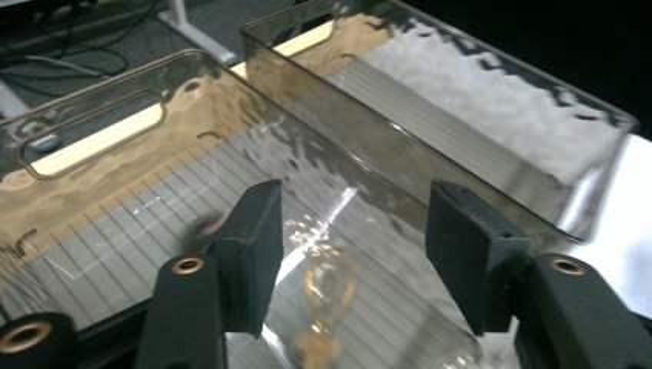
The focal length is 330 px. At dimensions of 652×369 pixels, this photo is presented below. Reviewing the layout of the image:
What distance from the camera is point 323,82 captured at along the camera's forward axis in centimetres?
21.9

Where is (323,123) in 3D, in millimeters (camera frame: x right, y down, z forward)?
(-2, -44, 238)

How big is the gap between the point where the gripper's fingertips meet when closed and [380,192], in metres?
0.07

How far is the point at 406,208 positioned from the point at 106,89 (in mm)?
188

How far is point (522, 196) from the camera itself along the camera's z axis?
28.3 cm

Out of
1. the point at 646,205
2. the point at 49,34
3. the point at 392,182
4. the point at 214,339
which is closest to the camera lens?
the point at 214,339

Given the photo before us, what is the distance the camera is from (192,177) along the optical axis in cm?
24.8

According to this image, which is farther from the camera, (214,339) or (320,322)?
(320,322)

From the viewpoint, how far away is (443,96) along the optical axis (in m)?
0.34

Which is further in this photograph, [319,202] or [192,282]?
[319,202]

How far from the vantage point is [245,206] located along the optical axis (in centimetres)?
8.5

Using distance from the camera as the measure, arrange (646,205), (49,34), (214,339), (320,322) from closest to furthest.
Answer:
(214,339), (320,322), (646,205), (49,34)

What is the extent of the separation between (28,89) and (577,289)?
161.5cm

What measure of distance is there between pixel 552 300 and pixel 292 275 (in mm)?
171

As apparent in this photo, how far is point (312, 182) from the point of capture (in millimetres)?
225

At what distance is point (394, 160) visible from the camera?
212 millimetres

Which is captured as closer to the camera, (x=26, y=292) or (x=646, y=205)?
(x=26, y=292)

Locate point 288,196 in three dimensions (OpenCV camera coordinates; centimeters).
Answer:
(-2.8, 0.8, 24.9)

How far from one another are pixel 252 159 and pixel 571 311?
234 mm

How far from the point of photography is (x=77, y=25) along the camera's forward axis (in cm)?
144.3

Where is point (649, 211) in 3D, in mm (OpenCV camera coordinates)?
(285, 23, 292)

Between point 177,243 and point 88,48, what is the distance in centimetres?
157.1

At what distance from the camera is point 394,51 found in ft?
1.13

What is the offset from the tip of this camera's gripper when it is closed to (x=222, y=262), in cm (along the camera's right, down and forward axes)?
(-3.1, 0.9, -4.4)

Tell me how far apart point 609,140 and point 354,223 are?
0.685ft

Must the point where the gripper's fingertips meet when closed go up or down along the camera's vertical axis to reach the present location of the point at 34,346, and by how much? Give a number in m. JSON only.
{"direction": "down", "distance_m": 0.017}

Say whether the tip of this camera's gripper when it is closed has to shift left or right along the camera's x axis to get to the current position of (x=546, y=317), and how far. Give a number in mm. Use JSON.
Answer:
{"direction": "right", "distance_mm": 29}
